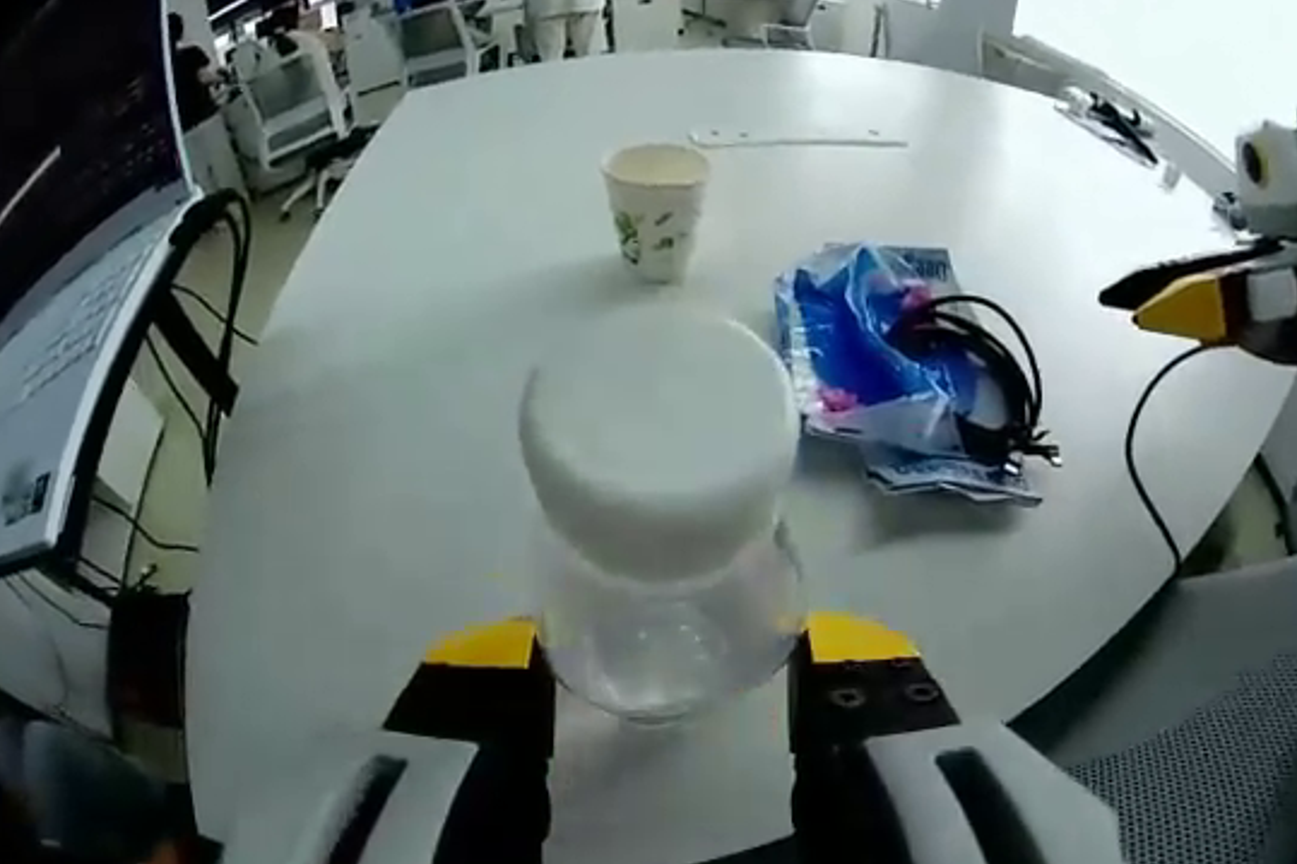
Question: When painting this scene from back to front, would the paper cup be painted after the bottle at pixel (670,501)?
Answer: no

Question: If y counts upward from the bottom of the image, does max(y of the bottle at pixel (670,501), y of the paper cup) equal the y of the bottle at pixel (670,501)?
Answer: no

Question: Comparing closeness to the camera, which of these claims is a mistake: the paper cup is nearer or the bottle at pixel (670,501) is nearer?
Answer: the paper cup is nearer

